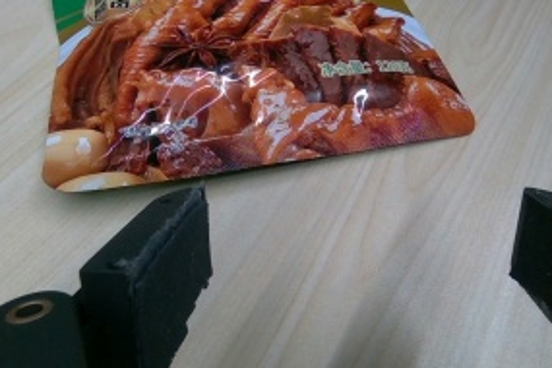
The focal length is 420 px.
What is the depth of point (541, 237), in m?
0.085
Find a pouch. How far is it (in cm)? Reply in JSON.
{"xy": [254, 70], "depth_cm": 16.4}
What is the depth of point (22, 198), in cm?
13.6
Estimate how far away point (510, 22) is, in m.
0.221
